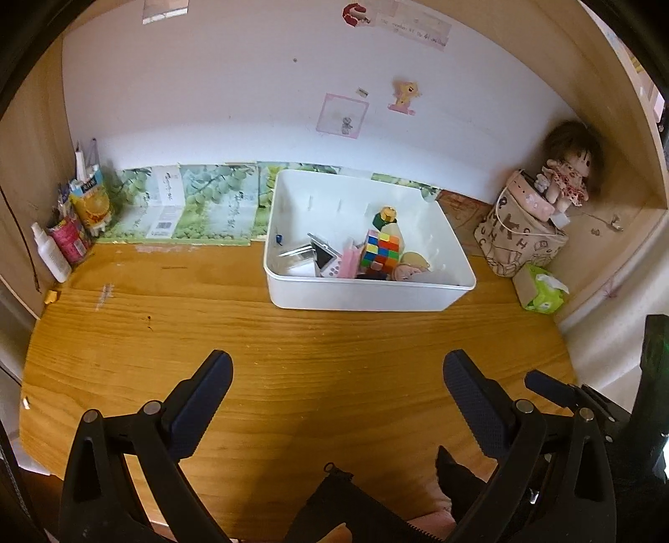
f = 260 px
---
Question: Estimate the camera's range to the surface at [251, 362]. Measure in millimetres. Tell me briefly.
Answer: Somewhere near 311 mm.

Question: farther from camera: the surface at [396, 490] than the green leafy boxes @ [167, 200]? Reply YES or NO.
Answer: NO

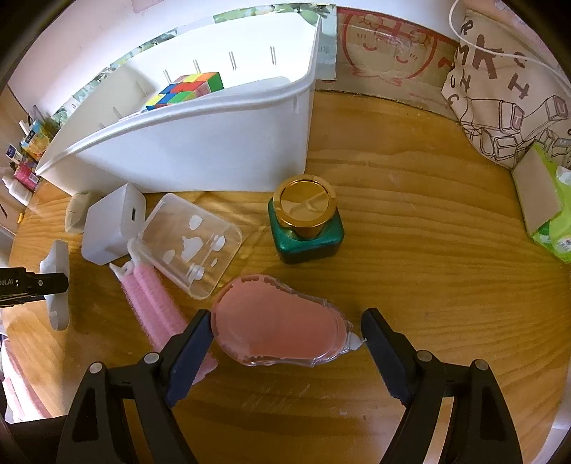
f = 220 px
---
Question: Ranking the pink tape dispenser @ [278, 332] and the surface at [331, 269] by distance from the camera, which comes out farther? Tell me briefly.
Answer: The surface at [331, 269], by depth.

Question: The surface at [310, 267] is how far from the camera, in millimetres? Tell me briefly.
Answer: About 136 mm.

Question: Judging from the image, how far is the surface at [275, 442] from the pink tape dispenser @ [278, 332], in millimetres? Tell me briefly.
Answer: Close to 81 mm.

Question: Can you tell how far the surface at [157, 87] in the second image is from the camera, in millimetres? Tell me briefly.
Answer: About 245 mm from the camera.

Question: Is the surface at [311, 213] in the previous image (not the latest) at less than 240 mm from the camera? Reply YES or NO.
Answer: NO

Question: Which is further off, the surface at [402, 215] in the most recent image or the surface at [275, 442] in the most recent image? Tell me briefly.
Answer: The surface at [402, 215] in the most recent image is deeper.

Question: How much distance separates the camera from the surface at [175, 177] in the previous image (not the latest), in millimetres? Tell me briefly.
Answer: The surface at [175, 177] in the previous image (not the latest) sits about 396 mm away.

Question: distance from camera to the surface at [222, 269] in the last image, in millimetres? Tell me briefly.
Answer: 139 mm or so.

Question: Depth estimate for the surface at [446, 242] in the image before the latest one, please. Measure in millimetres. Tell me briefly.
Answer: It's 438 mm away.

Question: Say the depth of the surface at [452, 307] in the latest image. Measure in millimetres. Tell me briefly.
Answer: 118 mm from the camera.

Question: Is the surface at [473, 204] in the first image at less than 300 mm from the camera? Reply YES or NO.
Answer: NO

